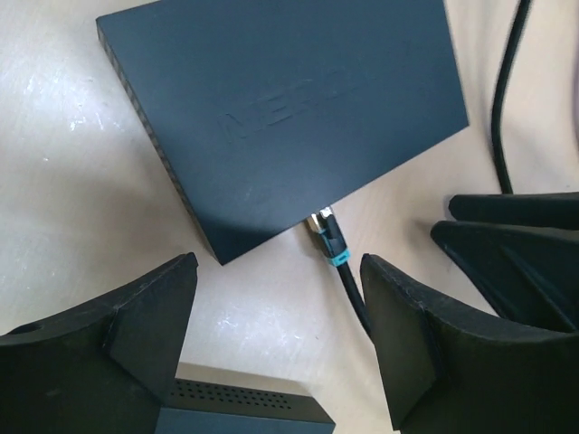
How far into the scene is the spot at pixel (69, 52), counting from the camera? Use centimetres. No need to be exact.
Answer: Around 13 centimetres.
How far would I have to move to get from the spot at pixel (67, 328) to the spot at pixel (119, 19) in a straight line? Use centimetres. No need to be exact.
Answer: Around 10 centimetres.
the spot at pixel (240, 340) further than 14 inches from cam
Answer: No.
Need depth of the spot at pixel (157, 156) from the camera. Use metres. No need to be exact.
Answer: Around 0.15 metres.
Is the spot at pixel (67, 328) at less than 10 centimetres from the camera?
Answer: Yes.
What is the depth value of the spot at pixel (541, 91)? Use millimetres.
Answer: Around 256 millimetres.
